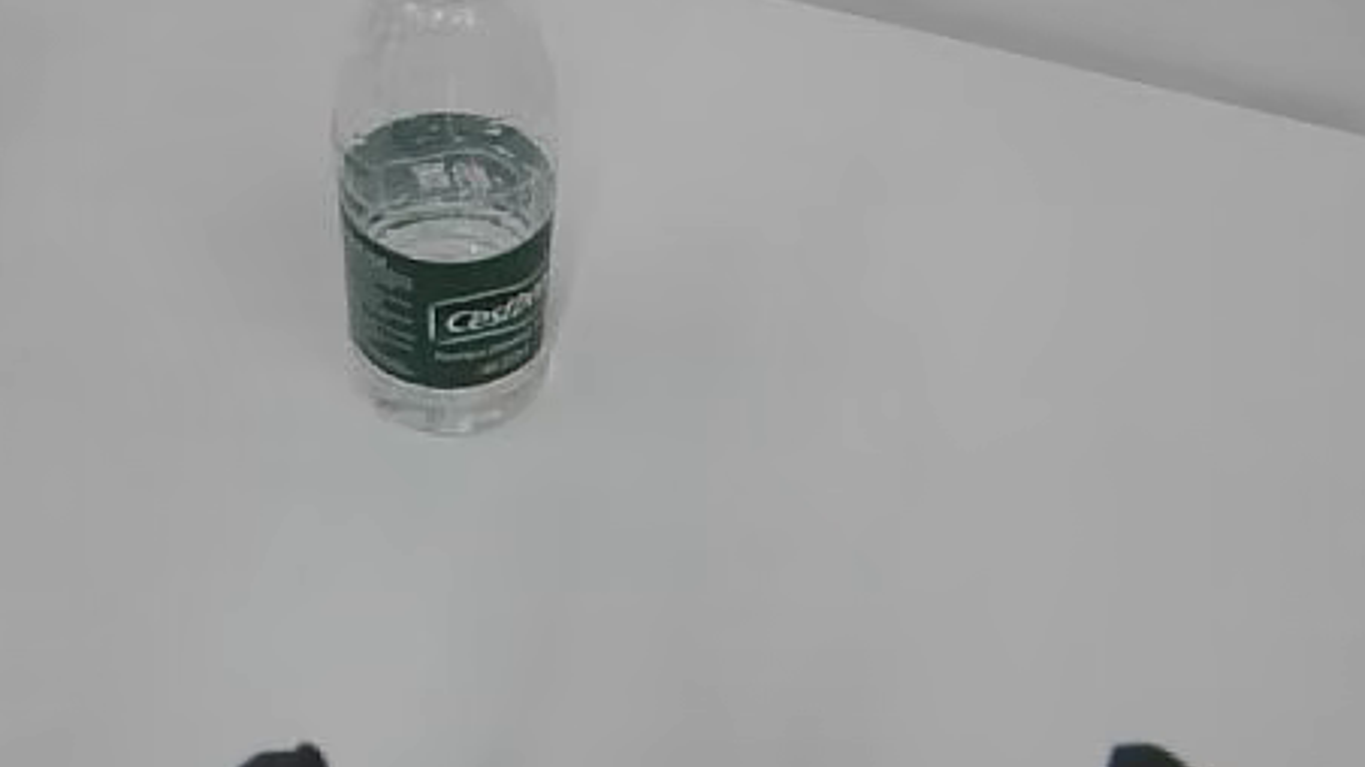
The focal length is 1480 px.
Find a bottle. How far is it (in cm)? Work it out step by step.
Location: (442, 128)
Edge pixels: (333, 137), (551, 137)
Span in the image = 551 - 333 = 218 px
True span ~ 5.7 cm
Distance = focal length * true span / span in the image = 1480 * 5.7 / 218 = 38.7 cm
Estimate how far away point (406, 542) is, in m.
0.436
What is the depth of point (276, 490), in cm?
44.0
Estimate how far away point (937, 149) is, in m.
0.582
